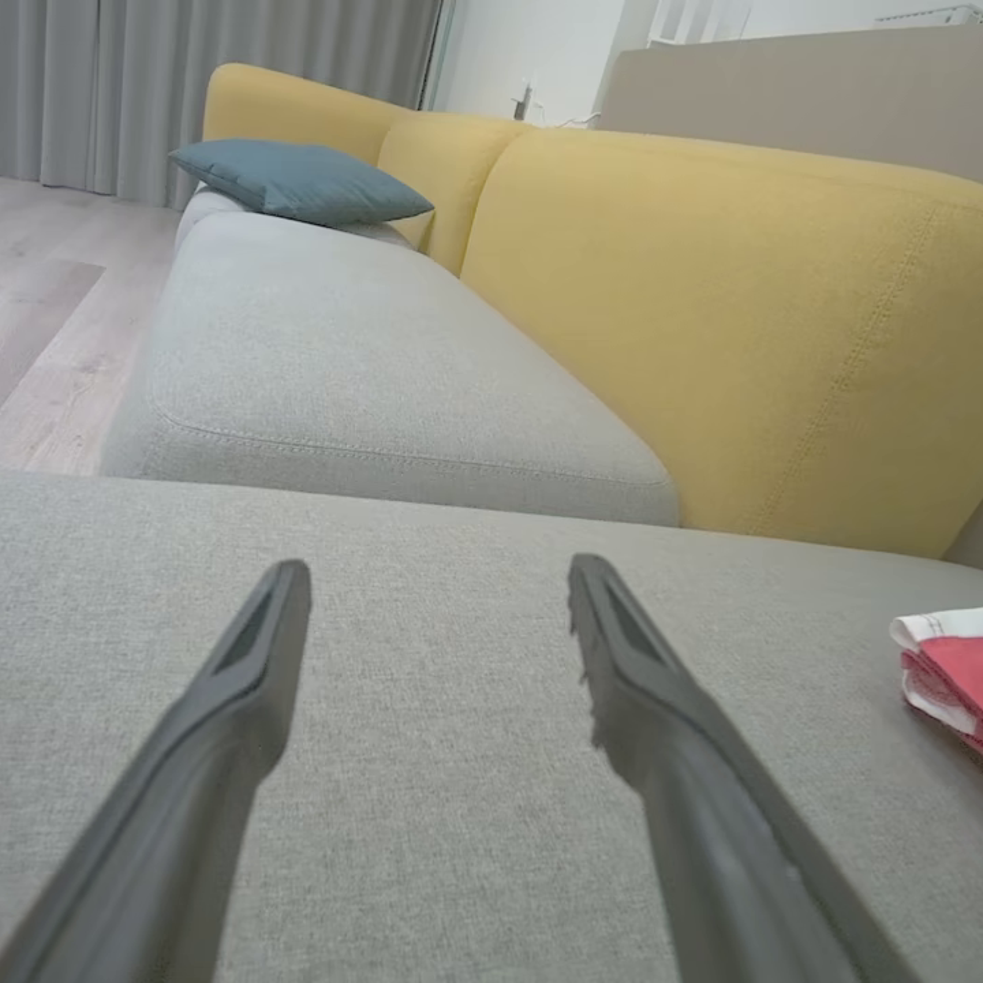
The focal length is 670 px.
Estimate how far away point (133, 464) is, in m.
0.545
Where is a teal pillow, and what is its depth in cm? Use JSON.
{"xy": [303, 182], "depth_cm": 148.4}
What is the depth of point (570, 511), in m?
0.640
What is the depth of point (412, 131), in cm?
209.3
